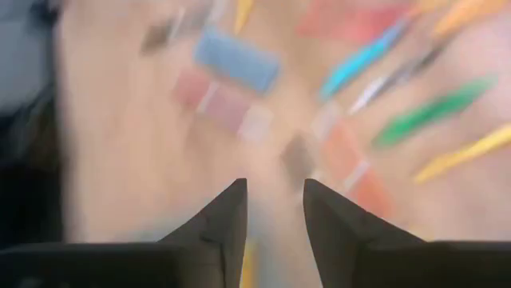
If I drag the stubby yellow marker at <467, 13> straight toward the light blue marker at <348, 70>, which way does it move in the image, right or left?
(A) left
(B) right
(A)
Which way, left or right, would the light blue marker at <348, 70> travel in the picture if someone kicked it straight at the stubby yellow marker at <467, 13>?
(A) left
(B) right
(B)
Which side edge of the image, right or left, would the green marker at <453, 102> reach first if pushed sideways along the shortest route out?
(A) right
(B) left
(A)
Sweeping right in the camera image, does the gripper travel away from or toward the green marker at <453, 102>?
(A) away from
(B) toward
(B)
